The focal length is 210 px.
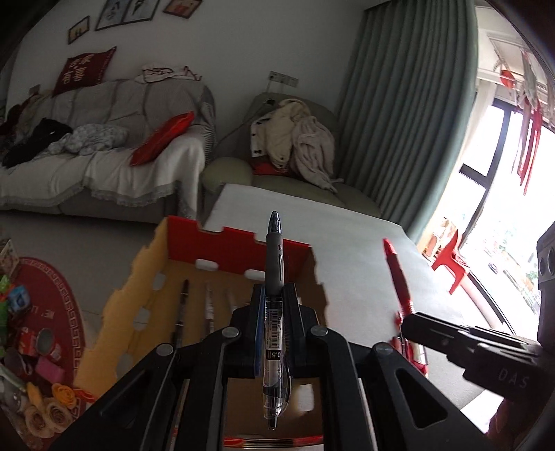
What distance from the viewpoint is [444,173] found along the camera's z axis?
2.367ft

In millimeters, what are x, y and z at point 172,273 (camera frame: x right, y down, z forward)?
(-163, 61, 317)

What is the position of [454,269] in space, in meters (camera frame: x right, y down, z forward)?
(1.689, 0.303, 1.429)

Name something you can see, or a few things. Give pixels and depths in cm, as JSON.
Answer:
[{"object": "black pen", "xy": [273, 295], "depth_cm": 11.3}, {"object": "cardboard box", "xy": [236, 245], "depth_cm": 33.0}]

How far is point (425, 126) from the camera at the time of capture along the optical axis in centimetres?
77.0

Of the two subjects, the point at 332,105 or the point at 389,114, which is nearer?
the point at 389,114

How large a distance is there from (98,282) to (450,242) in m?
2.587

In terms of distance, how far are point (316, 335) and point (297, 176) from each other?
122.8cm

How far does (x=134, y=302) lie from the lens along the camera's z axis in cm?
21.3

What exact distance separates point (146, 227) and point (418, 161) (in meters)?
1.519

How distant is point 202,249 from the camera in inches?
13.12

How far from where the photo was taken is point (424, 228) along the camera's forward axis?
0.880 m

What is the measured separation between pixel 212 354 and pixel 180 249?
0.299 meters

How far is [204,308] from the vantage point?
28.3 centimetres

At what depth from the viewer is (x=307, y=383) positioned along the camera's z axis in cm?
22.4

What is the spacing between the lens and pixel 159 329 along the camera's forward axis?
9.16 inches

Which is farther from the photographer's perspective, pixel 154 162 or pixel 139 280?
pixel 154 162

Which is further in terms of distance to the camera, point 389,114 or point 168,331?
point 389,114
